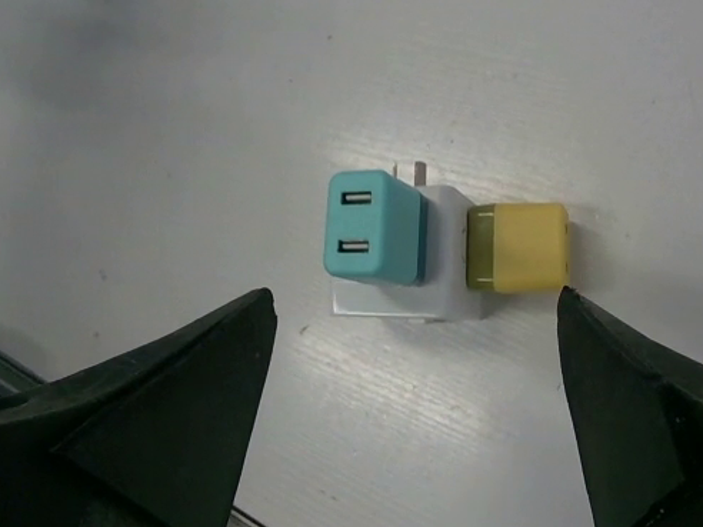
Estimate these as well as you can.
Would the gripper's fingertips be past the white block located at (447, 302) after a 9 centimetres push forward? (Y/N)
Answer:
Y.
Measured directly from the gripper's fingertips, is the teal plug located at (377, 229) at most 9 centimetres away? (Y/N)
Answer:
Y.
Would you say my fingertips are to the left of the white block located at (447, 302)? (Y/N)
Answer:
Y.
